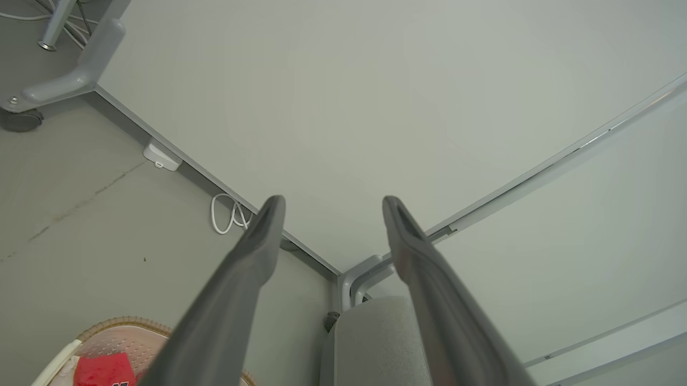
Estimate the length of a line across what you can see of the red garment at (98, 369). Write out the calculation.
Physical size ≈ 7.5 cm
Edge pixels: (76, 369), (131, 369)
Apparent size = 131 - 76 = 55 px
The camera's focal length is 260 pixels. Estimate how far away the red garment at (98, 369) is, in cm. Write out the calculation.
Depth = focal length × physical size / apparent size = 260 × 7.5 / 55 = 35.5 cm
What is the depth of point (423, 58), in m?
0.616
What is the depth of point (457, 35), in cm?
59.1
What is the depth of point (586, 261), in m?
0.991
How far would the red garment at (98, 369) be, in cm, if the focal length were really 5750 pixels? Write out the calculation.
Depth = focal length × physical size / apparent size = 5750 × 7.5 / 55 = 784.1 cm
